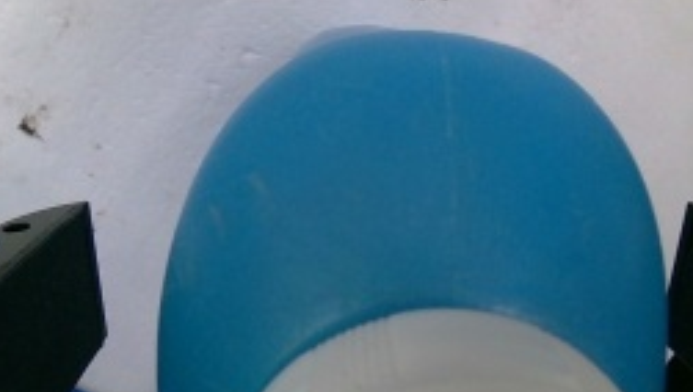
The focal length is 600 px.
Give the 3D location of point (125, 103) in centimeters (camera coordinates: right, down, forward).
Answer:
(-7.9, -3.3, 21.4)

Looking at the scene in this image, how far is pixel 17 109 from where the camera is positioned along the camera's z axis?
0.213m

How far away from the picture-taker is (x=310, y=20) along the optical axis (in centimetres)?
21.1

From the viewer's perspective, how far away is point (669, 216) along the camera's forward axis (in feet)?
0.756

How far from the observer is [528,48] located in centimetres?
21.6

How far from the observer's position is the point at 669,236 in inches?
9.15

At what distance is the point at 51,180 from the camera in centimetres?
21.9

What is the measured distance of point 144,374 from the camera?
0.773ft

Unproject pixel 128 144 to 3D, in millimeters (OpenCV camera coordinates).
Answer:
(-80, -19, 217)

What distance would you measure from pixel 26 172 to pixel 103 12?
2.58 inches

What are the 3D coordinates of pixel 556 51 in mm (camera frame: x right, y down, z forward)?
(75, -52, 217)

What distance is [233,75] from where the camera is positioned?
214 mm

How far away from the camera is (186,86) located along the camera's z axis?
0.701 ft
